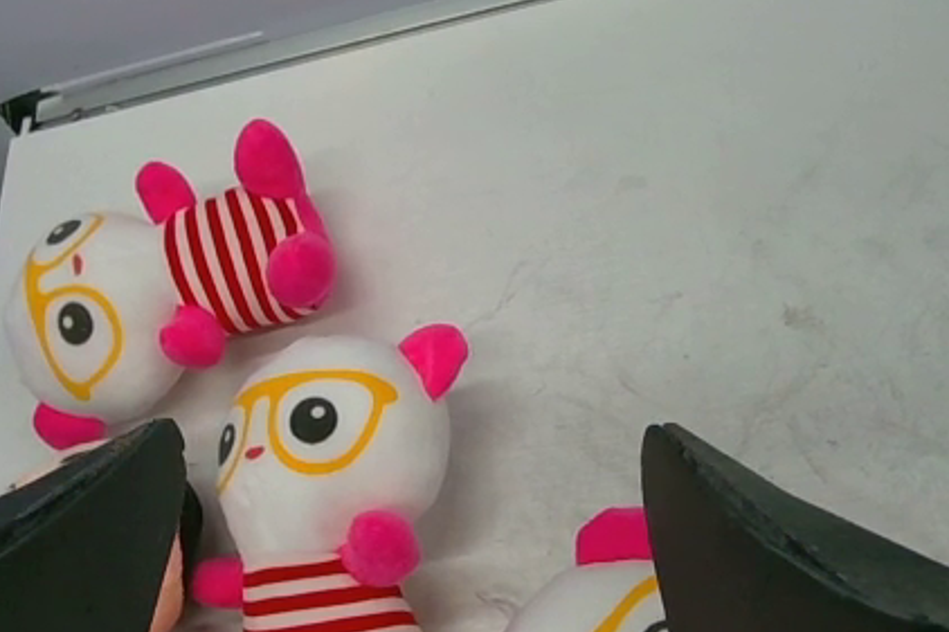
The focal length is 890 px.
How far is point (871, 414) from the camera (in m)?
0.410
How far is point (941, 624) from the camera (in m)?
0.067
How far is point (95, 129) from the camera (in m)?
0.619
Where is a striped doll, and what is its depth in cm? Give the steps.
Pixel: (127, 304)
Opposite edges: (19, 368), (306, 191)
Size in pixels = sqrt((306 - 19)**2 + (368 - 191)**2) = 337 px
Actual size ~ 17.8 cm
Distance from the camera = focal length * actual size / size in pixels = 890 * 17.8 / 337 = 47.0 cm
